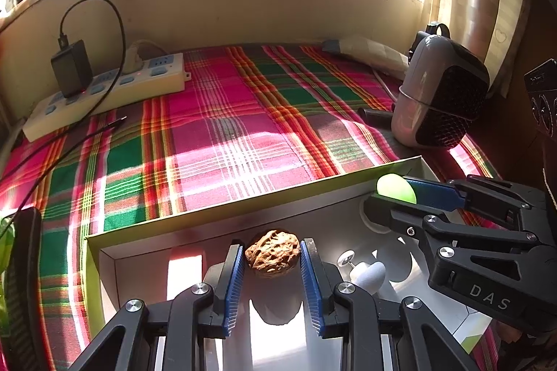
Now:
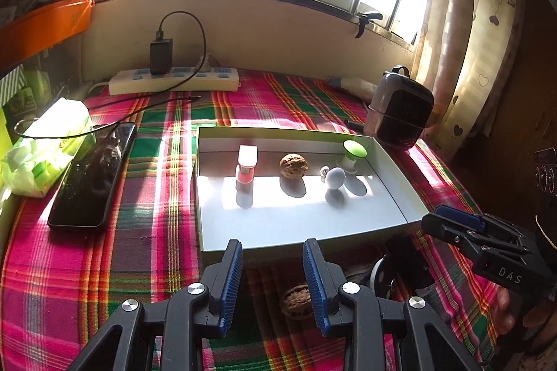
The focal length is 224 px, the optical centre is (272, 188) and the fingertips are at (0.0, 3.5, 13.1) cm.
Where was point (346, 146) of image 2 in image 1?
[381, 188]
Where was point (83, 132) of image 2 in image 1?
out of view
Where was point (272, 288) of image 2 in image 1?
out of view
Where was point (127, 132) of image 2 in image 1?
[30, 228]
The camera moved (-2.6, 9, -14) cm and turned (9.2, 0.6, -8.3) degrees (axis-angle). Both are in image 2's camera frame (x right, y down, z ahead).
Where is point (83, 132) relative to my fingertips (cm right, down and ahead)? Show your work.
In image 1: out of view, so can't triangulate
Estimated depth ≈ 19.7 cm
Right of the camera ≈ -23.3 cm
Down from the camera ≈ -6.9 cm
From the fingertips = (right, down, depth) - fingertips = (-23.3, -6.9, 19.7) - (0.0, 3.5, 13.1) = (-23.3, -10.4, 6.6) cm
Between the fingers? no
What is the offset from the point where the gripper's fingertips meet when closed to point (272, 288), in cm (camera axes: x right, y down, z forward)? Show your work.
In image 1: out of view, so can't triangulate
Estimated depth ≈ 16.0 cm
Right of the camera ≈ 0.0 cm
Down from the camera ≈ 7.7 cm
From the fingertips = (right, down, depth) - fingertips = (0.0, 7.7, 16.0) - (0.0, 3.5, 13.1) = (0.0, 4.2, 2.9) cm
Between the fingers? no
